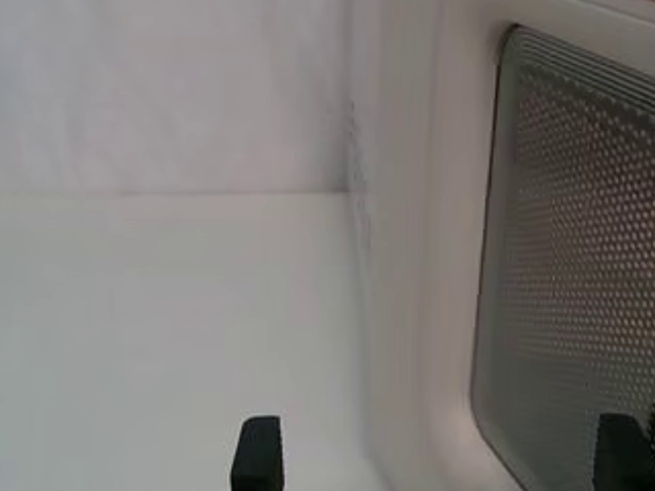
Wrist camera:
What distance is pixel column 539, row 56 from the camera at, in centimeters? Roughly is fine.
The depth is 19 centimeters.

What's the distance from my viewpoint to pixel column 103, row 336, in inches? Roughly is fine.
It's 17 inches away.

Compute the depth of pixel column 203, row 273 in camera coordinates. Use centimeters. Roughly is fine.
It's about 48 centimeters away.

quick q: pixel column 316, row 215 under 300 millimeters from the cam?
no

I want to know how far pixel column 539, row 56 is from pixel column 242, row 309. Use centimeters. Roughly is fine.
I get 28 centimeters.

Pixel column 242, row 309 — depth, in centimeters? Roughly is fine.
It's about 45 centimeters away.

